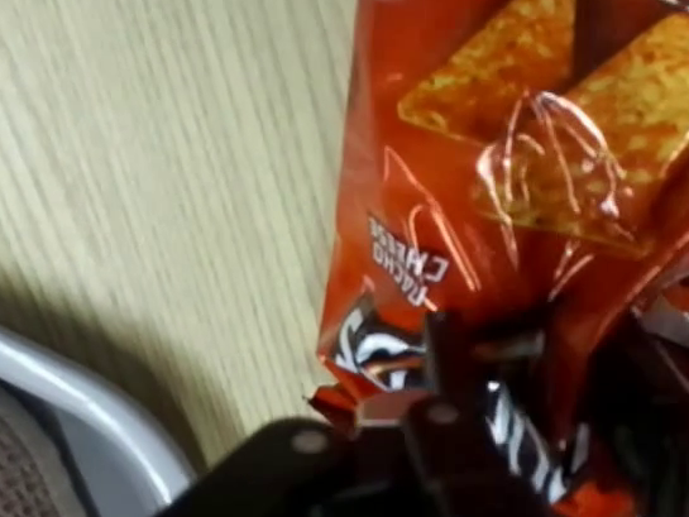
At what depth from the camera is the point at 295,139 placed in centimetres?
21.9

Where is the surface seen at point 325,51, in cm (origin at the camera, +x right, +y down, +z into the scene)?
(-0.4, -4.7, 21.2)

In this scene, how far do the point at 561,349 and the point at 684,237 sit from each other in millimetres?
25

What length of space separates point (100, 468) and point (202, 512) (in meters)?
0.154

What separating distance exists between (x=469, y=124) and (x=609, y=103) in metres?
0.021

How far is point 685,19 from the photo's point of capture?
135 mm

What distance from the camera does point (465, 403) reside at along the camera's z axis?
0.404 ft

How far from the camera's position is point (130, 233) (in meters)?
0.232

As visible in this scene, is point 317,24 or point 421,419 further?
point 317,24

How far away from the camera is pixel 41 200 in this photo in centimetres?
23.4

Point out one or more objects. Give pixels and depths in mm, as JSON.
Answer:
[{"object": "chip bag", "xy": [569, 142], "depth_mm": 141}, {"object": "table", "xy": [114, 79], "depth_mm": 222}]

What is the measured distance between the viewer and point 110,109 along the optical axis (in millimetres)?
224

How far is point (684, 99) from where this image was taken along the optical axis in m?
0.137

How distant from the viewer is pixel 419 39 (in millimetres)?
144

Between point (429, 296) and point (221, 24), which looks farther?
point (221, 24)

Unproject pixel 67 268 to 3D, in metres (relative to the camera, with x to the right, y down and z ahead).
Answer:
(-0.071, 0.003, 0.238)

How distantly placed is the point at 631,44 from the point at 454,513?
78 mm
